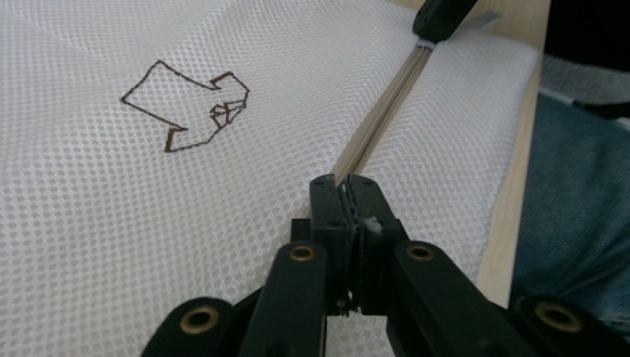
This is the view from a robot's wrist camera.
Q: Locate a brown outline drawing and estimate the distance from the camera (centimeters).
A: (189, 104), 17.7 centimetres
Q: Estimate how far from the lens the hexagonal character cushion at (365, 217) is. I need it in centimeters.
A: I'd need a view that shows the hexagonal character cushion, and this one doesn't.
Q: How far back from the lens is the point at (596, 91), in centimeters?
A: 127.0 centimetres
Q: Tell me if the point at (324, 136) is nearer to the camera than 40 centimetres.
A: yes
